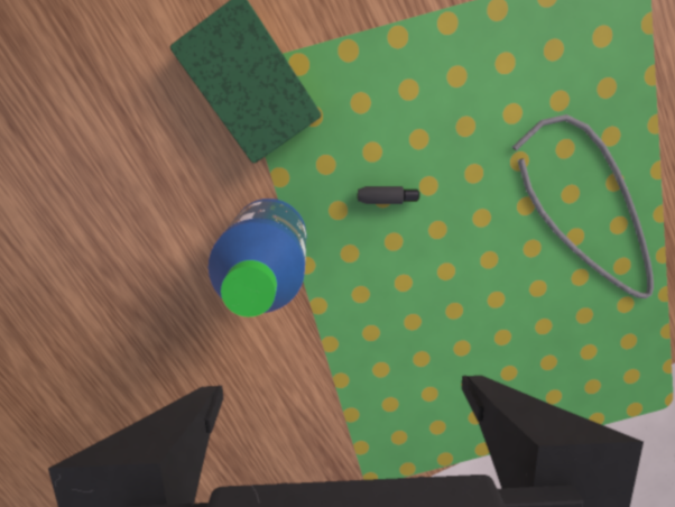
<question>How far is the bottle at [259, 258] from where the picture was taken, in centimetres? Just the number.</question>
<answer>27.0</answer>
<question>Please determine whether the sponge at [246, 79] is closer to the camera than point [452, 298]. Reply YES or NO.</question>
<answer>YES</answer>
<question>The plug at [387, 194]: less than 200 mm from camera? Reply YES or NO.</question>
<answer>NO</answer>
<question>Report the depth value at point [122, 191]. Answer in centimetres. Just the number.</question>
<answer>37.2</answer>
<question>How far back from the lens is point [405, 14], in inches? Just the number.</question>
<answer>13.7</answer>
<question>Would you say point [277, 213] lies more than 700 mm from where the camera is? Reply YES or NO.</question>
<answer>NO</answer>
